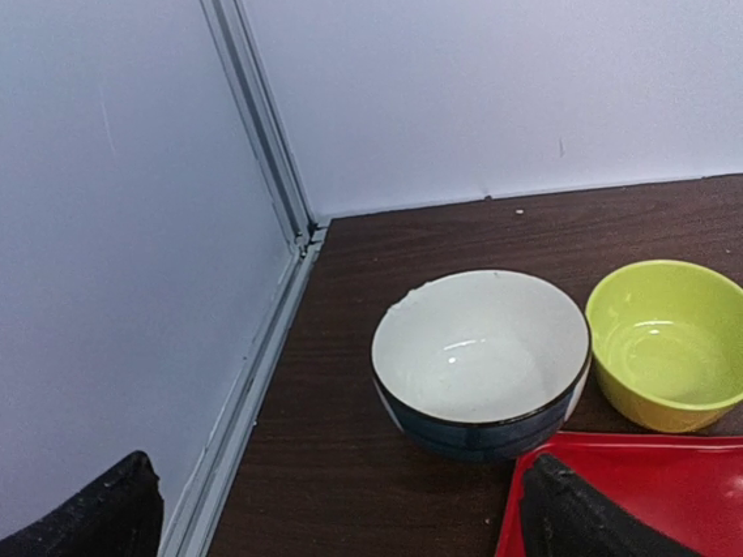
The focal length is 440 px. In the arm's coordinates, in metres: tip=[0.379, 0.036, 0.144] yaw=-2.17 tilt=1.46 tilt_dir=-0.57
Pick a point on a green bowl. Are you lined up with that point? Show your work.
Green bowl: at (665, 342)
Going straight down, the gripper lands: below the picture
Error right in the picture ≈ 0.186 m
Error up in the picture ≈ 0.114 m
Picture right, in the arm's axes = (cos(yaw), sin(yaw)) = (cos(-2.17), sin(-2.17)) = (-0.564, -0.826)
Picture up, in the arm's axes = (-sin(yaw), cos(yaw)) = (0.826, -0.564)
Move = error right * picture right + error up * picture up = 0.186 * (-0.564, -0.826) + 0.114 * (0.826, -0.564) = (-0.011, -0.218) m
New position = tip + move = (0.379, 0.036) + (-0.011, -0.218) = (0.368, -0.182) m
Length of the move = sqrt((-0.011)^2 + (-0.218)^2) = 0.218 m
Lined up (within 0.02 m)? 0.218 >= 0.02, so no
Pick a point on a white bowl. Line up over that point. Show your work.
White bowl: at (481, 346)
Going straight down, the gripper lands: below the picture
Error right in the picture ≈ 0.062 m
Error up in the picture ≈ 0.134 m
Picture right, in the arm's axes = (cos(yaw), sin(yaw)) = (cos(-2.17), sin(-2.17)) = (-0.564, -0.826)
Picture up, in the arm's axes = (-sin(yaw), cos(yaw)) = (0.826, -0.564)
Move = error right * picture right + error up * picture up = 0.062 * (-0.564, -0.826) + 0.134 * (0.826, -0.564) = (0.076, -0.127) m
New position = tip + move = (0.379, 0.036) + (0.076, -0.127) = (0.455, -0.091) m
Length of the move = sqrt(0.076^2 + (-0.127)^2) = 0.148 m
Lined up before the move (within 0.02 m)? 0.148 >= 0.02, so no
